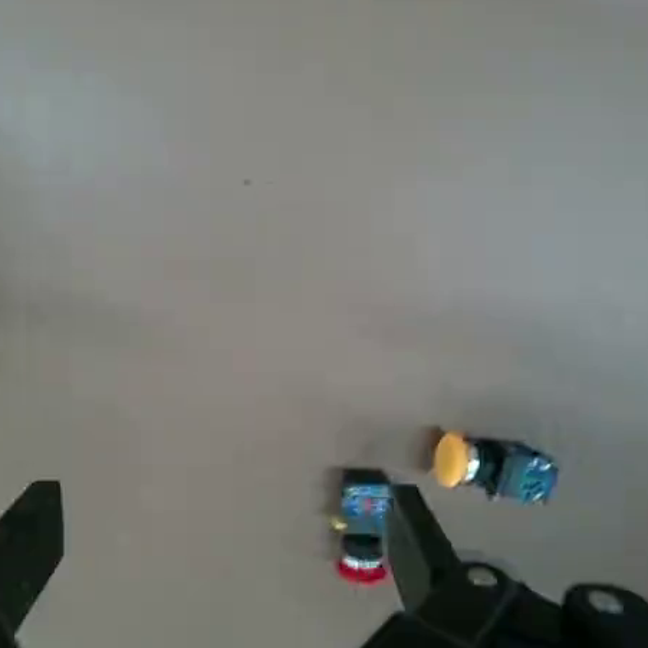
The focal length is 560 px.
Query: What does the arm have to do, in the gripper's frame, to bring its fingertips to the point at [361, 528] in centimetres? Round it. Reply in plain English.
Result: 8 centimetres right, 14 centimetres down and 24 centimetres forward.
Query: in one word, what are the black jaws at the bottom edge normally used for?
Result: gripping
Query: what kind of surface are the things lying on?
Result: they're on a plain, smooth greyish surface.
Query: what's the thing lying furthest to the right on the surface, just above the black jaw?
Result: a push button switch with a yellow-orange head
